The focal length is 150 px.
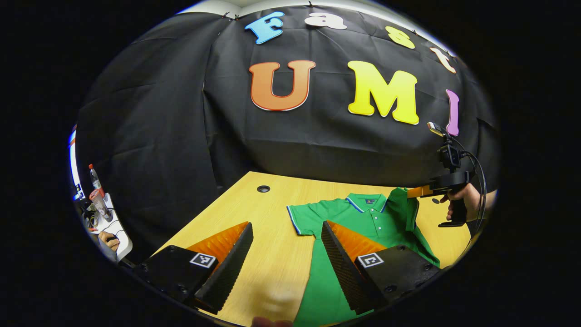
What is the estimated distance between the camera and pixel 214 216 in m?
0.381

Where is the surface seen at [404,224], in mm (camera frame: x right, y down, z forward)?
(372, 214, 323)

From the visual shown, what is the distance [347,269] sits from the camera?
6.6 centimetres

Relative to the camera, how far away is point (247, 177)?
0.656 metres

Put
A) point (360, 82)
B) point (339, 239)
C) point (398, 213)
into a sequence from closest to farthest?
point (339, 239) → point (398, 213) → point (360, 82)

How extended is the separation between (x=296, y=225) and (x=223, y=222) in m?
0.214

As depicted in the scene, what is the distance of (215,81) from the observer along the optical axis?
20.98 inches

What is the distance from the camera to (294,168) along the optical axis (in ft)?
2.203

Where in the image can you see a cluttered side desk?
(102, 223)

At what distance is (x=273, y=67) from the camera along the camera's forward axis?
520mm

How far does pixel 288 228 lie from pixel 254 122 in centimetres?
52.1

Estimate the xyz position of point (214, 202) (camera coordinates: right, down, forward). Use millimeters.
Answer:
(-266, 146, 449)

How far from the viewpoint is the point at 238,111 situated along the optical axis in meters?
0.617

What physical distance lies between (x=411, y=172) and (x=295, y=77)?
29.22 inches

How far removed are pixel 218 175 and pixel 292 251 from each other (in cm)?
62.1

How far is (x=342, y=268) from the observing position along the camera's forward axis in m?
0.073

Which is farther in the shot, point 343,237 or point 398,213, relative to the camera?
point 398,213

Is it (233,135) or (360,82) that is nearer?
(360,82)
